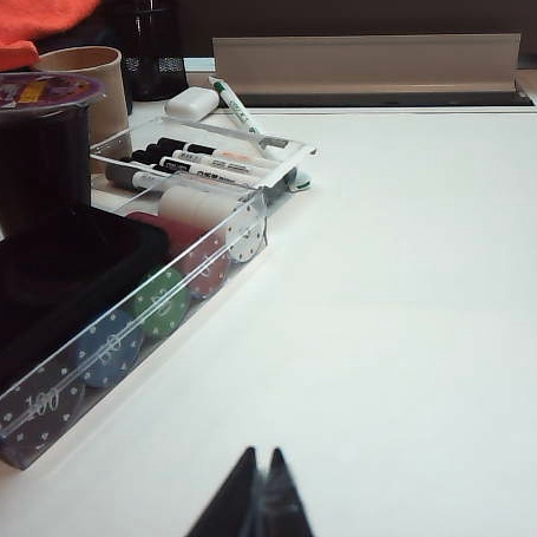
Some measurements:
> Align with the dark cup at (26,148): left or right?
Left.
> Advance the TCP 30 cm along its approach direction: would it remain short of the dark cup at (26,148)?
No.
